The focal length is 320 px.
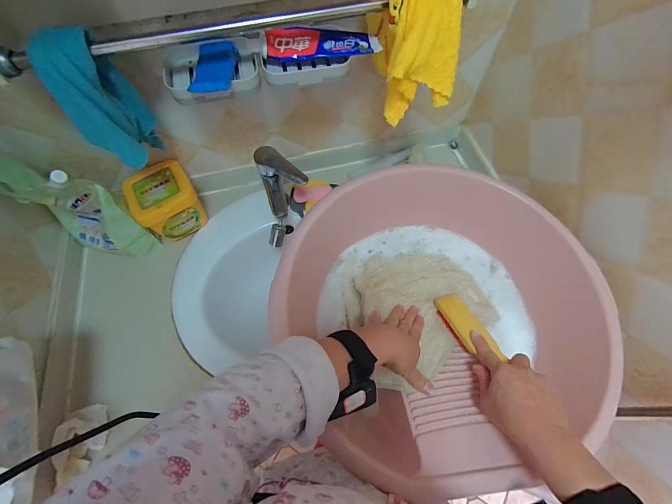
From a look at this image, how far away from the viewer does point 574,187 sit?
0.513 meters

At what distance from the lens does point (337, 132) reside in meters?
0.709

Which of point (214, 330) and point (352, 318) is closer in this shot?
point (352, 318)

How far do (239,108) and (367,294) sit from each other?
0.417 m

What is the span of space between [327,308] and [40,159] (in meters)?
0.562

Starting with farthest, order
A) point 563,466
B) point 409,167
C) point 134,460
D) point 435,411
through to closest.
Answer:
point 409,167
point 435,411
point 563,466
point 134,460

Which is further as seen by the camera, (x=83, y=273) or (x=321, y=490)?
(x=83, y=273)

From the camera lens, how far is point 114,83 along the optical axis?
0.423m

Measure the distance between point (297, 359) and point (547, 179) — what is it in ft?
1.760

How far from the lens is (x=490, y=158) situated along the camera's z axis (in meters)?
0.694

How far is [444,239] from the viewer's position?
0.625 meters

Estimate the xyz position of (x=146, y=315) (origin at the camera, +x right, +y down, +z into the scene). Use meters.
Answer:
(-0.416, 0.141, 0.706)

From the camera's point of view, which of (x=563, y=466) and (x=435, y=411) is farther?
(x=435, y=411)

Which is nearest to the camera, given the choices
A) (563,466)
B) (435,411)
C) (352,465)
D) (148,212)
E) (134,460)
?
(134,460)

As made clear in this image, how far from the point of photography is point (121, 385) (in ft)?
2.108

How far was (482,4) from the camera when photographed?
0.534 metres

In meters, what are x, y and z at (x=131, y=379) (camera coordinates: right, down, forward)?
(-0.419, 0.261, 0.657)

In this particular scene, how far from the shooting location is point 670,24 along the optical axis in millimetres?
346

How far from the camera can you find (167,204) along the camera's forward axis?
602 mm

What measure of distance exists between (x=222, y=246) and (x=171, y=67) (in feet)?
1.091

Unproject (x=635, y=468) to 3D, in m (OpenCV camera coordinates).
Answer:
(0.495, 0.357, 0.530)

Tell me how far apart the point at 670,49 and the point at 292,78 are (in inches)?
17.33

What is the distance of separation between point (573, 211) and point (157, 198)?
0.736 m
